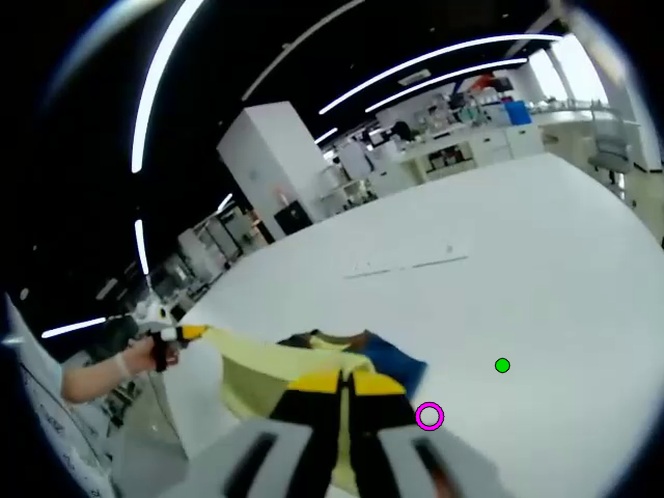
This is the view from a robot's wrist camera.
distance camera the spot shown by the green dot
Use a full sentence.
The camera sees the spot shown by the green dot at a depth of 6.5 inches.
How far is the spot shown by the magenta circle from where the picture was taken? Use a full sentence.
The depth of the spot shown by the magenta circle is 6.8 inches.
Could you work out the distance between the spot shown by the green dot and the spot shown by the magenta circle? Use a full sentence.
The direct distance between the spot shown by the green dot and the spot shown by the magenta circle works out to 3.7 inches.
